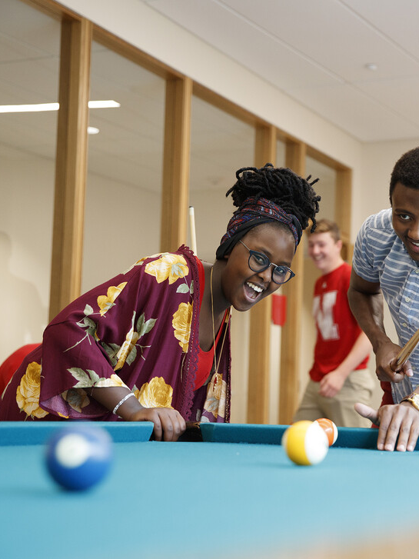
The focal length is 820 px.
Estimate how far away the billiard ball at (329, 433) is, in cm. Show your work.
Opposite edges: (319, 418), (333, 444)
True size ≈ 6.5 cm
Size in pixels = √((333 - 319)² + (444 - 418)²) = 30 px
Depth = focal length × true size / size in pixels = 820 × 6.5 / 30 = 177.7 cm
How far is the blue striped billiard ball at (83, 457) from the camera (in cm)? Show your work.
Opposite edges: (44, 457), (113, 457)
True size ≈ 7.8 cm
Size in pixels = 113 - 44 = 69 px
Depth = focal length × true size / size in pixels = 820 × 7.8 / 69 = 92.7 cm
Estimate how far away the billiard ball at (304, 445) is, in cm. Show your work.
Opposite edges: (281, 444), (328, 444)
True size ≈ 7.6 cm
Size in pixels = 328 - 281 = 47 px
Depth = focal length × true size / size in pixels = 820 × 7.6 / 47 = 132.6 cm
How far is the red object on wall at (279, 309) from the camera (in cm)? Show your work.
Opposite edges: (279, 293), (279, 325)
True size ≈ 24.3 cm
Size in pixels = 325 - 293 = 32 px
Depth = focal length × true size / size in pixels = 820 × 24.3 / 32 = 622.7 cm
